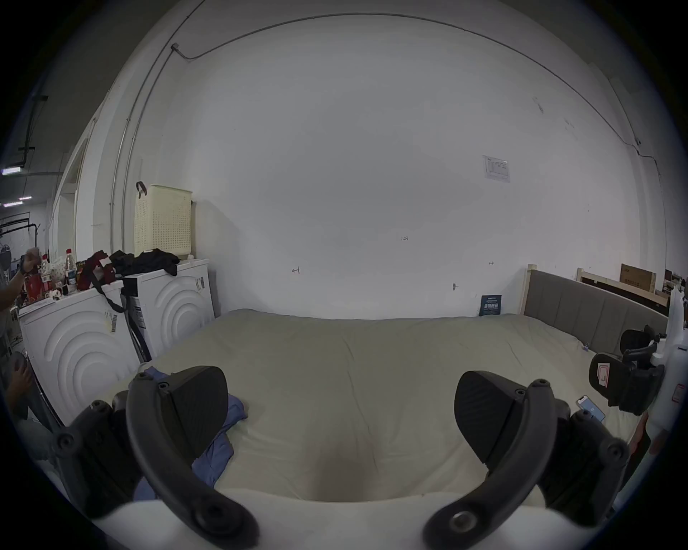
For the point at (263,422) and the point at (364,242), which is farther from the camera? Answer: the point at (364,242)
Please report the distance between the lens and the point at (240,257). Answer: 122.3 centimeters
What's the distance between the point at (364,242) and the point at (386,177)? Answer: 40.4 centimeters
the point at (200,183) further than 200 centimeters from cam
Yes or no? Answer: no
How far apart are the point at (240,257) and the point at (411,194) in real space, point to point? Answer: 113.1 centimeters
